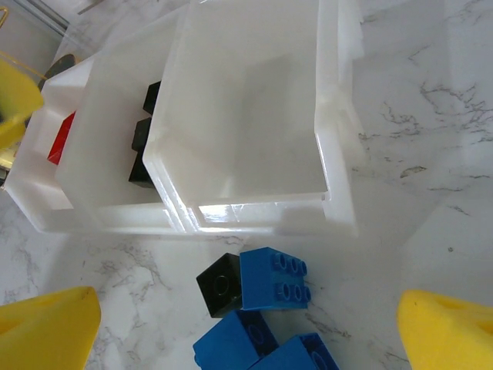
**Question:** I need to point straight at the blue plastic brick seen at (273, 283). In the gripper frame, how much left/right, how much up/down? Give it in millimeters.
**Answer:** Right by 13 mm; down by 42 mm.

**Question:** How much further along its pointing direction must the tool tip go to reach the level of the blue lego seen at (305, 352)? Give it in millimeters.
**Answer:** 36 mm.

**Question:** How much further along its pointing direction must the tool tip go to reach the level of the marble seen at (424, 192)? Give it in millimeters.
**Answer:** 93 mm.

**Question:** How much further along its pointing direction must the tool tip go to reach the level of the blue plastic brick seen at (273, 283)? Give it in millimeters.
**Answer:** 56 mm.

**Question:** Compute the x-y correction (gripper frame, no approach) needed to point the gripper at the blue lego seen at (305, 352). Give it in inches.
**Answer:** Right by 1.2 in; down by 2.8 in.

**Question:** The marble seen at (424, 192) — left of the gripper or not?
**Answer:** No.

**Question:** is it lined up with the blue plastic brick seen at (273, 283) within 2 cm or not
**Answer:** No.

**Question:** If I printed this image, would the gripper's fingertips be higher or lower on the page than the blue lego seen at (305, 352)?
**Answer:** Higher.

